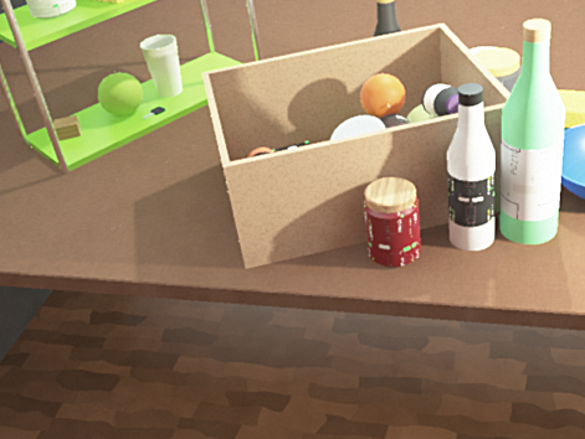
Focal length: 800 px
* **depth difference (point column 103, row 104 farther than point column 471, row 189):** 0.47 metres
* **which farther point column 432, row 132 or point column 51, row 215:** Point column 51, row 215
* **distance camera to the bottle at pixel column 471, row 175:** 1.02 metres
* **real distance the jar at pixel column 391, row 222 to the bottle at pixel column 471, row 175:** 0.12 metres
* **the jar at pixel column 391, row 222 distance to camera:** 1.04 metres
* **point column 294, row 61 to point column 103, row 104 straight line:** 0.42 metres
